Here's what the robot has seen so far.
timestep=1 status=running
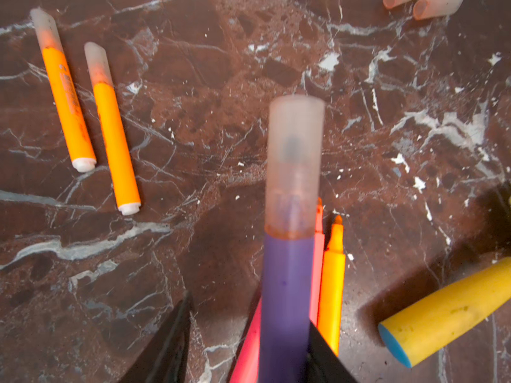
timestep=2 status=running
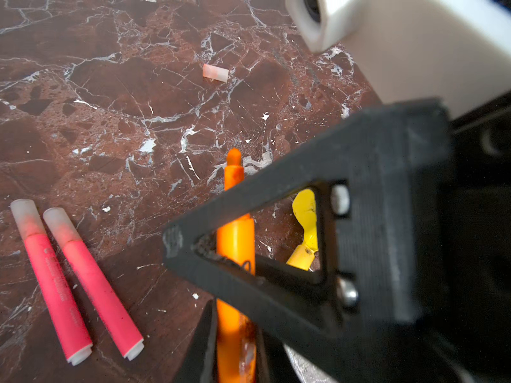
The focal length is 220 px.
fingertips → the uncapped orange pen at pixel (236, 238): 3.6 centimetres
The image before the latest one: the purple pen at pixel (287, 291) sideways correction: right 1.4 centimetres
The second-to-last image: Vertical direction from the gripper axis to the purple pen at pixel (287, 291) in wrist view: up
